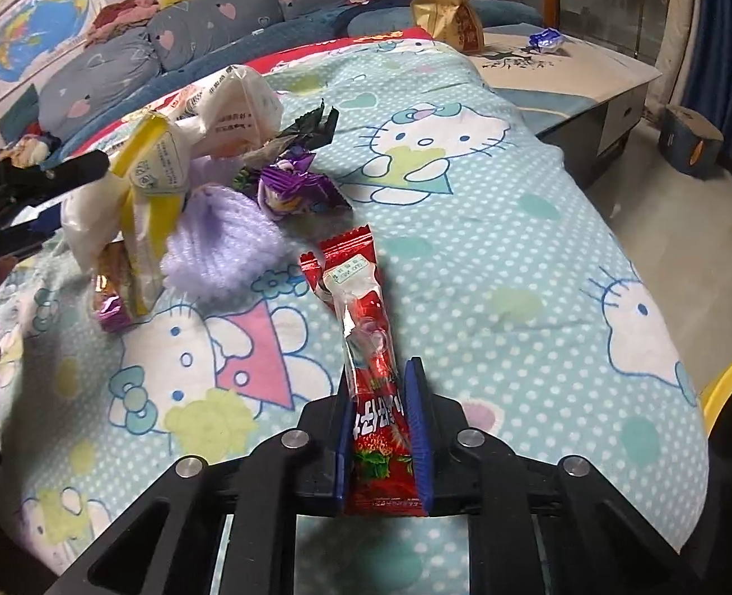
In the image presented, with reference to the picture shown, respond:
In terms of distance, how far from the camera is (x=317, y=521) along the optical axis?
0.310 feet

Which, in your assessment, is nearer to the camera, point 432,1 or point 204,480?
point 204,480

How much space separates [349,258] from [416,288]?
1.21 inches

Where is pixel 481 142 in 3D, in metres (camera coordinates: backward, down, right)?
(-0.197, -0.099, 0.074)

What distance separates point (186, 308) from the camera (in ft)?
0.528

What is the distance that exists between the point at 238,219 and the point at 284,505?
0.136 metres

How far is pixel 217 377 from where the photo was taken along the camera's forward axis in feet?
0.440

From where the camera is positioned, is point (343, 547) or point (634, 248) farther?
point (634, 248)

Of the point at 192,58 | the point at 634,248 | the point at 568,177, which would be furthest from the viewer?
the point at 192,58

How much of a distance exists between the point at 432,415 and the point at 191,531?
67mm

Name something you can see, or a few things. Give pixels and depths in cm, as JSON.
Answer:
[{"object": "white bag", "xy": [164, 172], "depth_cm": 15.0}, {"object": "long red snack wrapper", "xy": [372, 340], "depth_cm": 11.4}, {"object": "gold bag", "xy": [447, 12], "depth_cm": 66.6}, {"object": "low table", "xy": [573, 71], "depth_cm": 67.0}, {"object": "blue wrapper", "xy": [545, 37], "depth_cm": 75.2}]

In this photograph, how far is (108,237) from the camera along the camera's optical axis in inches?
6.72

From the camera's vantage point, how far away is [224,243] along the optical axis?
156mm

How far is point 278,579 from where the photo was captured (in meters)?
0.041

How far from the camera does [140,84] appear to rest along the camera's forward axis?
1602 millimetres

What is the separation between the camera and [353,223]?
0.566ft

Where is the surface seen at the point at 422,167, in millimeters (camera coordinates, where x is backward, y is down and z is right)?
(-198, -79, 34)

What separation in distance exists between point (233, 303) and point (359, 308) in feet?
0.229
